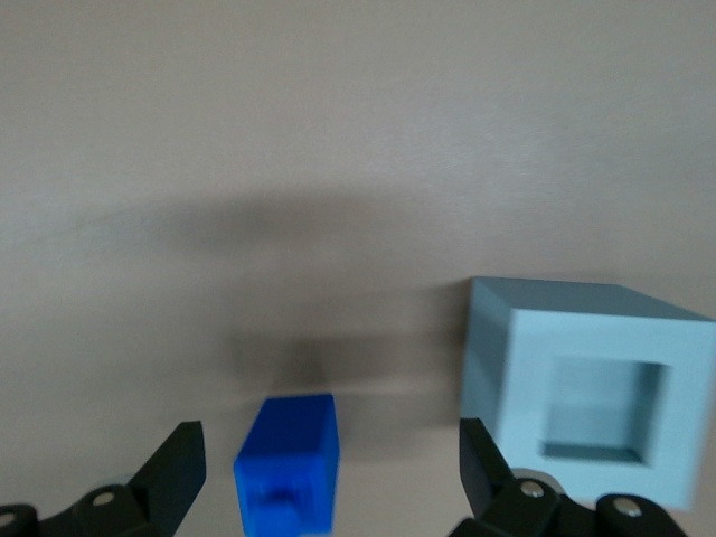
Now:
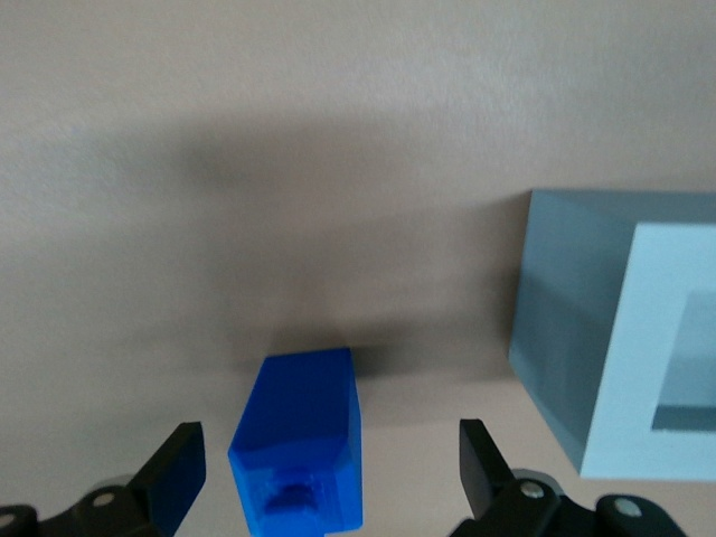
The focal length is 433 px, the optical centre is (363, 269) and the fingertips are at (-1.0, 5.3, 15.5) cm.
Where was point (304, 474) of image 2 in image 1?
[289, 483]
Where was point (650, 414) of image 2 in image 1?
[542, 447]
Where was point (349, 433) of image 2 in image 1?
[325, 455]
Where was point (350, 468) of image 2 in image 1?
[324, 480]
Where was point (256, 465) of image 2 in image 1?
[254, 473]
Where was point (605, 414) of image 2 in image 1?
[508, 446]
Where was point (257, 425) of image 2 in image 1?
[256, 447]
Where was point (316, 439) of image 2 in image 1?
[299, 457]
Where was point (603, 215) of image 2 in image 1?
[501, 299]
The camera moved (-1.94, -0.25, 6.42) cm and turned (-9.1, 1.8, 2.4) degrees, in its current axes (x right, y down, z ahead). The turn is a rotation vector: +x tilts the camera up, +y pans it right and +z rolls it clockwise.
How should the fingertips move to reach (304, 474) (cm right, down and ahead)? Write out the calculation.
In image 1: (289, 483)
Lens distortion: small
Corrected for the turn = (289, 483) rotated by (9.1, -1.8, -2.4) degrees = (287, 407)
Shift in y = 407 - 474 = -67 px
Pixels from centre = 407 - 269 = 138 px
Depth = (focal length · move down - pixels from centre · move ahead) / shift = (433 · (-0.25) - 138 · 6.42) / (-67) = (-108.25 - 885.96) / (-67) = -994.21 / (-67) = 14.8 cm
Right of the camera = (x - centre x) · depth / focal length = (304 - 363) · 14.8 / 433 = -2.0 cm
Down from the camera = (y - centre y) · depth / focal length = (474 - 269) · 14.8 / 433 = 7.0 cm
Offset = (right, down, depth) - fingertips = (-2.0, 7.0, 14.8) - (-1.0, 5.3, 15.5) = (-1.0, 1.7, -0.7) cm
Between the fingers? maybe
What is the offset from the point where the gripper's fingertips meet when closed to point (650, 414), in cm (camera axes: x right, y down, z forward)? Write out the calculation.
In image 1: (542, 447)
Lens distortion: small
Corrected for the turn = (542, 447) rotated by (9.1, -1.8, -2.4) degrees = (524, 363)
Shift in x = 524 - 650 = -126 px
Pixels from centre = 524 - 363 = 161 px
Depth = (focal length · move right - pixels from centre · move ahead) / shift = (433 · (-1.94) - 161 · 6.42) / (-126) = (-840.02 - 1033.62) / (-126) = -1873.64 / (-126) = 14.9 cm
Right of the camera ≈ 10.1 cm
Down from the camera ≈ 5.0 cm
Offset = (right, down, depth) - fingertips = (10.1, 5.0, 14.9) - (-1.0, 5.3, 15.5) = (11.1, -0.3, -0.6) cm
Between the fingers? no
